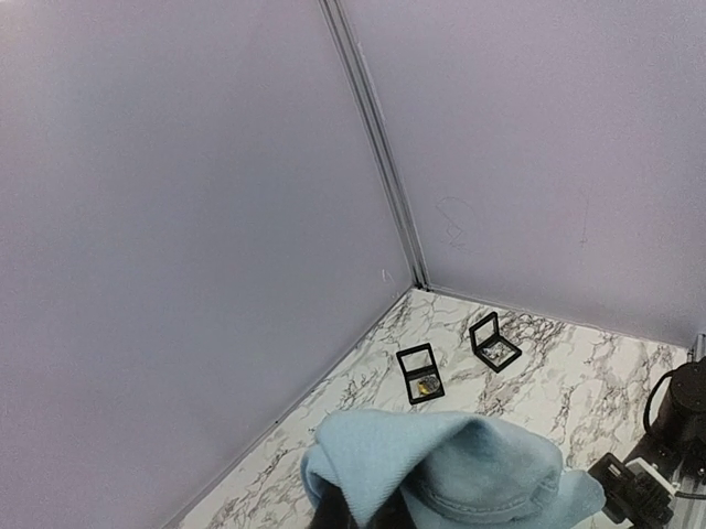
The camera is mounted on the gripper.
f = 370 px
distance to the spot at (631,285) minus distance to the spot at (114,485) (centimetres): 9
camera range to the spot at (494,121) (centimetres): 63
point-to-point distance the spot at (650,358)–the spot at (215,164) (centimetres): 87
